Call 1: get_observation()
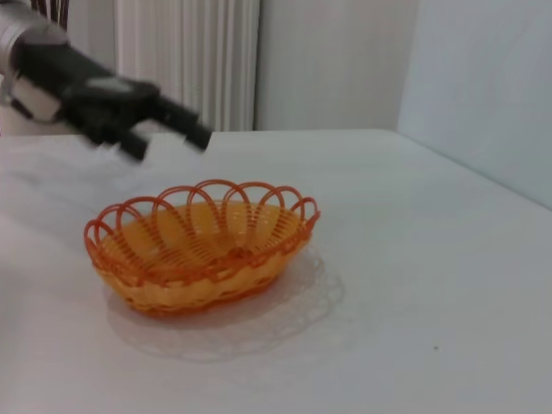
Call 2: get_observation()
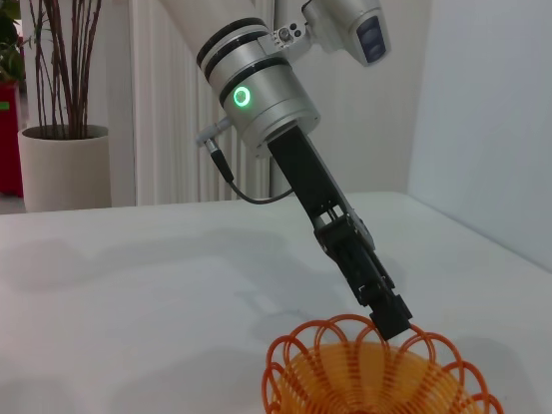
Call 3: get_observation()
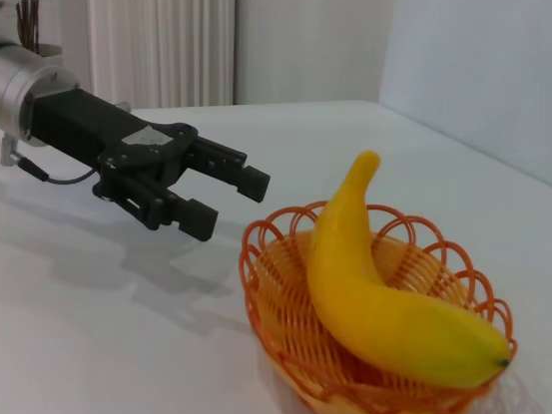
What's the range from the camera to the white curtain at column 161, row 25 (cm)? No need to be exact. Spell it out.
One hundred fifty-eight centimetres
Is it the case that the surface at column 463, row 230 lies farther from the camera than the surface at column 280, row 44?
No
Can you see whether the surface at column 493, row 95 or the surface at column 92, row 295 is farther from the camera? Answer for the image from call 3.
The surface at column 493, row 95
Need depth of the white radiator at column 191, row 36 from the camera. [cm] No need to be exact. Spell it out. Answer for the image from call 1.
One hundred sixty-two centimetres
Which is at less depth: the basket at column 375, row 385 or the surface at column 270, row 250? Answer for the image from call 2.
The basket at column 375, row 385
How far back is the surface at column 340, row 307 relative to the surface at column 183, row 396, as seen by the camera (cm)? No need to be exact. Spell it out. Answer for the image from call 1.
Nine centimetres
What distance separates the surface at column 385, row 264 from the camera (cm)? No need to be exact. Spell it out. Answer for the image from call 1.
Forty-five centimetres
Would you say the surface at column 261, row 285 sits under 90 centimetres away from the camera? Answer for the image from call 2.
Yes
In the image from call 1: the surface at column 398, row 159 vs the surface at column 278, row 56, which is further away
The surface at column 278, row 56
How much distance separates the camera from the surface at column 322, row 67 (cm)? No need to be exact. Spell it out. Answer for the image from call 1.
One hundred twenty-eight centimetres
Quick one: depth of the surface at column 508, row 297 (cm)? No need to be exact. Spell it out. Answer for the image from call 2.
Fifty-three centimetres
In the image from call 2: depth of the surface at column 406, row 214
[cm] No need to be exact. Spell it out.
Seventy-five centimetres
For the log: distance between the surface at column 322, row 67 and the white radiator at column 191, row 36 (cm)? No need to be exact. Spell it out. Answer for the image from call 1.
Forty-nine centimetres
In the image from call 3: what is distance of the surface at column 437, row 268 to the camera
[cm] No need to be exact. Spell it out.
Thirty-two centimetres
